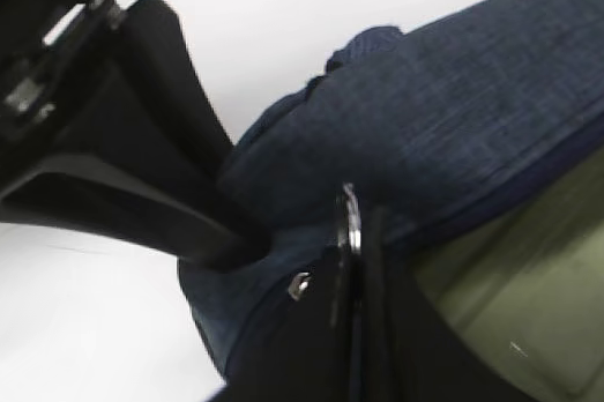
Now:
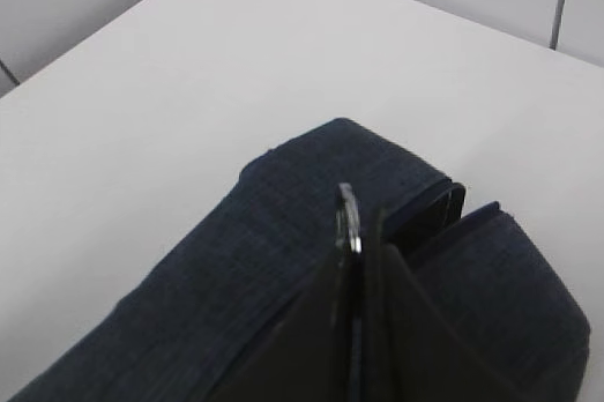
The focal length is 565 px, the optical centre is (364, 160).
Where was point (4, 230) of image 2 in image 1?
[211, 28]
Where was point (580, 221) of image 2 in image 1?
out of view
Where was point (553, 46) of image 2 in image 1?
out of view
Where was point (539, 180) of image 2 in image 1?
out of view
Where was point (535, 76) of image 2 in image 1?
out of view
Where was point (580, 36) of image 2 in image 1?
out of view
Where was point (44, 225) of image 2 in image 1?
[251, 35]
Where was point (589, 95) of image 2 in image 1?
out of view
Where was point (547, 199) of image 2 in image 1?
out of view
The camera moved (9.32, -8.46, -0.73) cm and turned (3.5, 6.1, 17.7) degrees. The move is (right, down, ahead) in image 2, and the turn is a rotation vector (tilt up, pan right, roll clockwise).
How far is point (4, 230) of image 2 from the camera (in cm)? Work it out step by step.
In image 1: (211, 28)
Lens distortion: small
With the camera's turn undone = (211, 28) rotated by (-3.5, -6.1, -17.7) degrees = (118, 122)
Disparity in x = 118 - 4 = 114 px
Pixels from centre = 118 - 364 = -246 px
Depth = (focal length * move right - pixels from centre * move ahead) / disparity = (565 * 9.32 - (-246) * (-0.73)) / 114 = (5265.8 - 179.58) / 114 = 5086.22 / 114 = 44.6 cm
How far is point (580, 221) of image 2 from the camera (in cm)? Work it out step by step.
In image 1: out of view, so can't triangulate
Depth ≈ 37.6 cm
